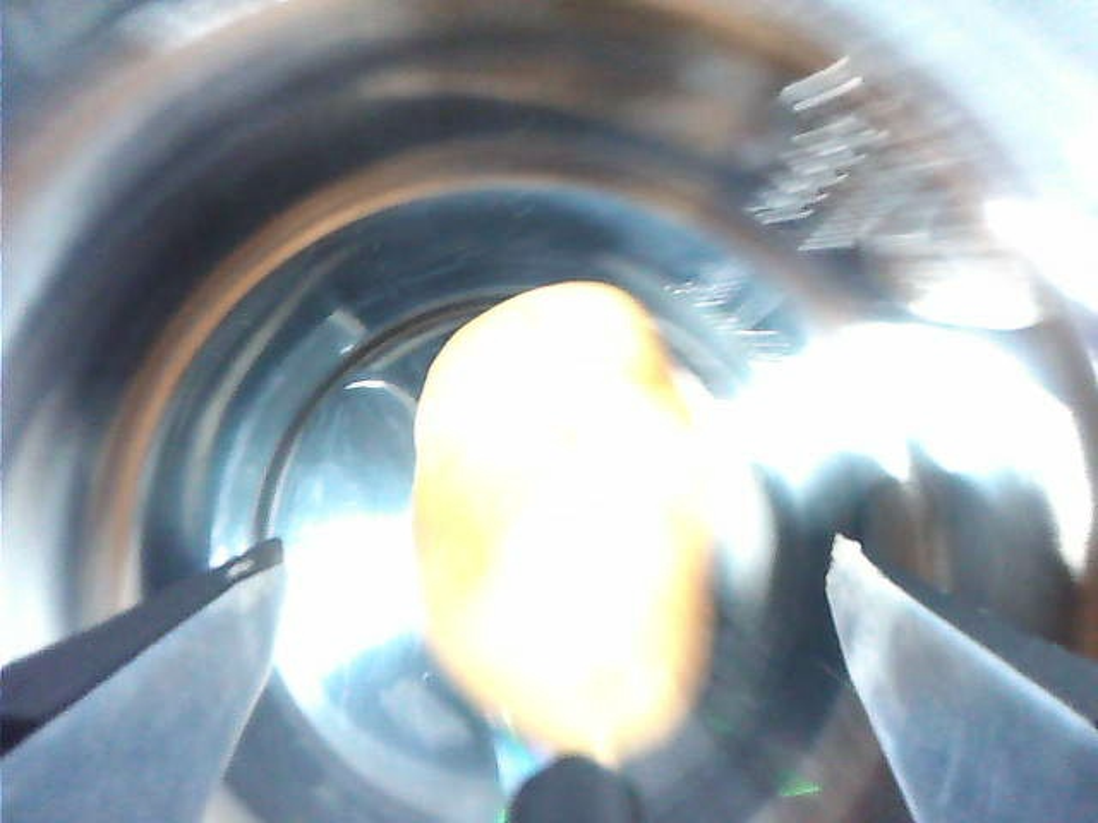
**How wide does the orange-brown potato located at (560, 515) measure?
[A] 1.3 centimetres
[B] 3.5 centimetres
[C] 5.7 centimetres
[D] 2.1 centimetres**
C

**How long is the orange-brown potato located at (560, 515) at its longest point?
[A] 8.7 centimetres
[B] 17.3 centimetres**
A

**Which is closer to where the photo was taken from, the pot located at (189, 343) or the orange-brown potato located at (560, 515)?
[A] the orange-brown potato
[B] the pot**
A

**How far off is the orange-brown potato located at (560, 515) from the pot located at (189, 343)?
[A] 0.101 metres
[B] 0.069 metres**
A

